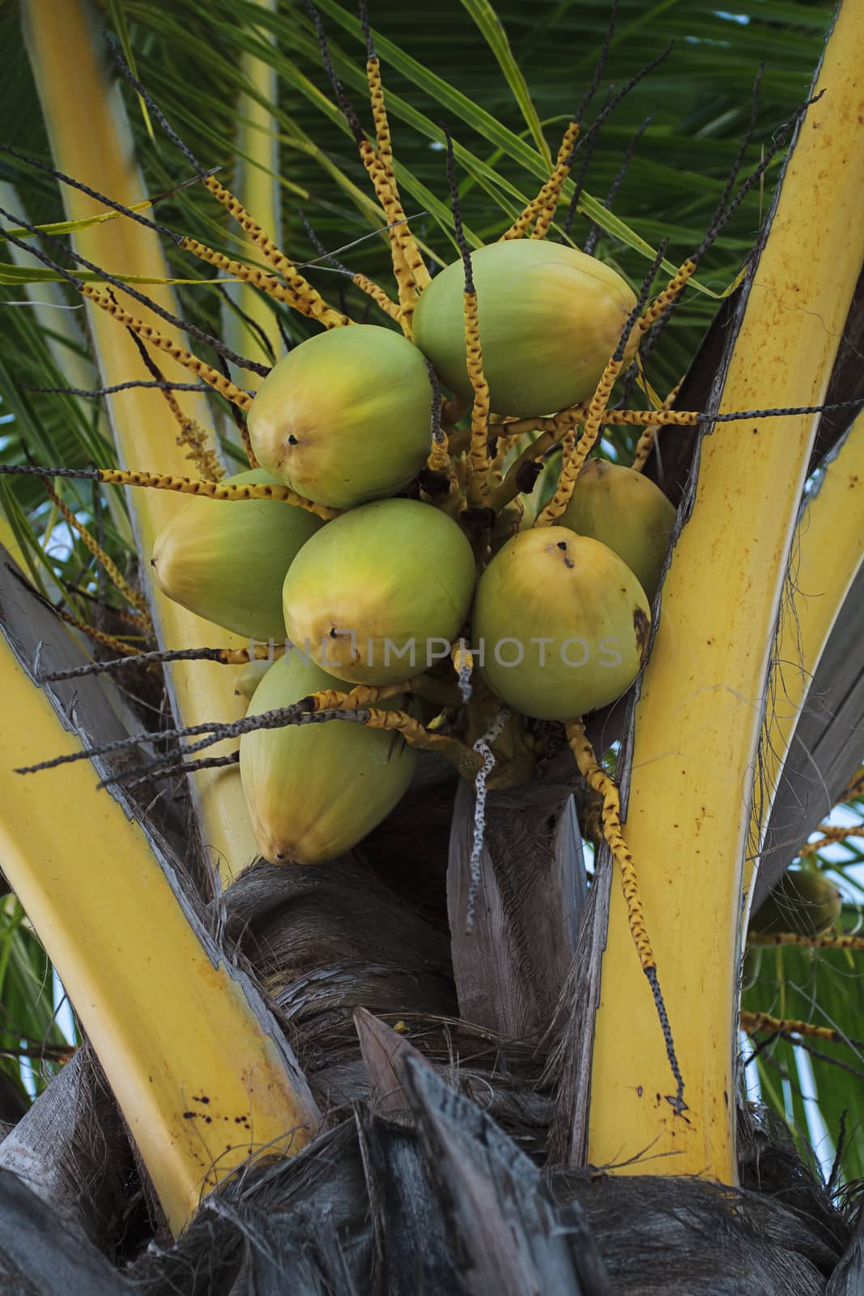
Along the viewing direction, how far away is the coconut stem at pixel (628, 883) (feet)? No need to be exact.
6 feet
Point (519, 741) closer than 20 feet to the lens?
yes
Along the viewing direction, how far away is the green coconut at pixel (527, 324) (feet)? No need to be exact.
6 feet
